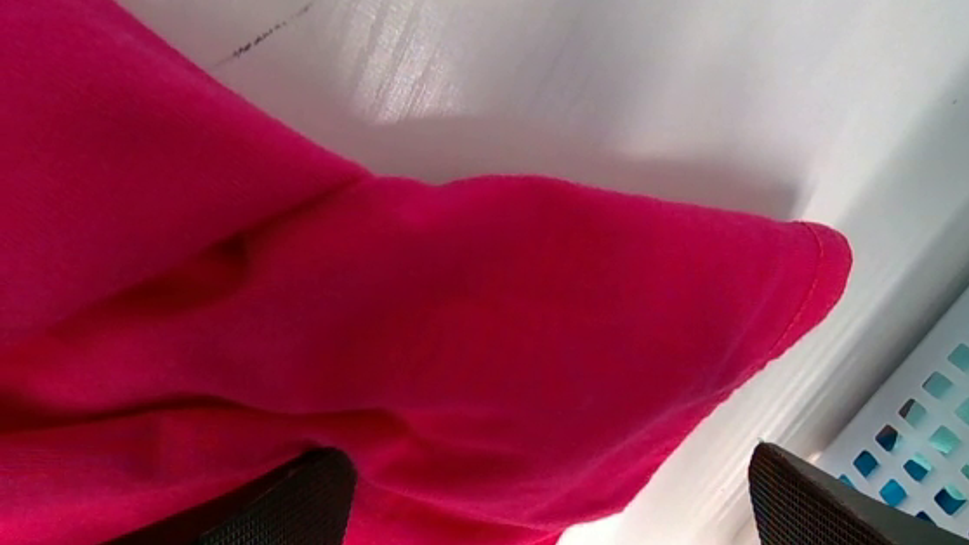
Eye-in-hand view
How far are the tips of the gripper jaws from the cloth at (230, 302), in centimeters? I estimate 7.1cm.
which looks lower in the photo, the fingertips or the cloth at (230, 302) The fingertips are lower in the photo.
